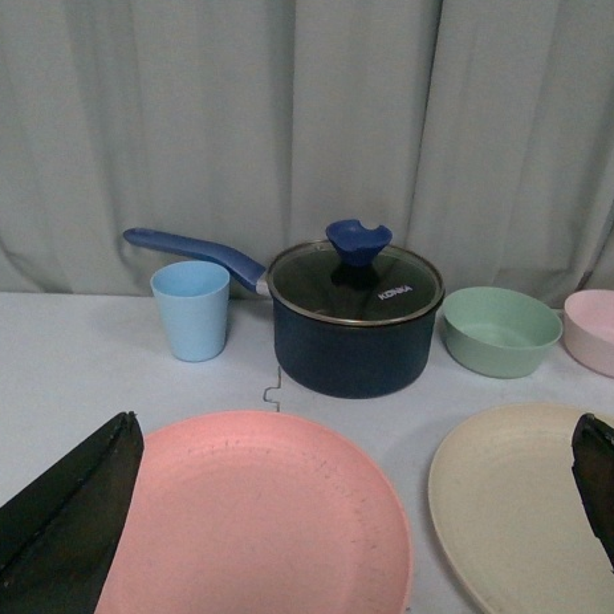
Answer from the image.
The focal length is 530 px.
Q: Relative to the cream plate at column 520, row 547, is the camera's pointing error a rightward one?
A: no
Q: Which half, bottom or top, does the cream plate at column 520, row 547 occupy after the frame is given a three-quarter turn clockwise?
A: top
